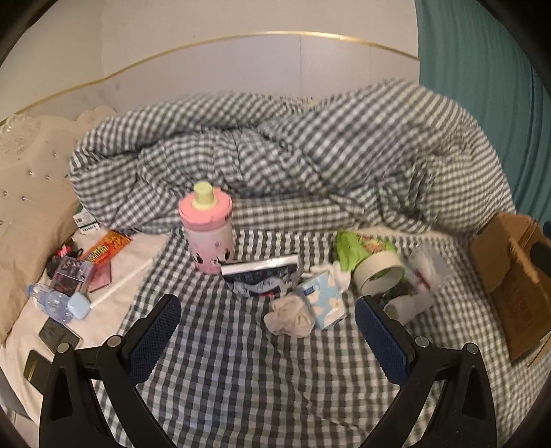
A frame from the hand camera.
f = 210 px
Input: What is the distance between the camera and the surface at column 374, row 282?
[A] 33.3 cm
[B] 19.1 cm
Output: A
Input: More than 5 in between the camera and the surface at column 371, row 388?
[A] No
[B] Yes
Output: B
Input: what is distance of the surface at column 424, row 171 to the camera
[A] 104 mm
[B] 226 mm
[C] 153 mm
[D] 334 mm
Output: D
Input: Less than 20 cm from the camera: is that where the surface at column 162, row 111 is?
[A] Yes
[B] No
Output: B
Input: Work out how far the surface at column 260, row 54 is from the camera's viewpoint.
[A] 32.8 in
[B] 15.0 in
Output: A
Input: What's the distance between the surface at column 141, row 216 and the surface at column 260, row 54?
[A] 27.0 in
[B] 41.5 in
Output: B
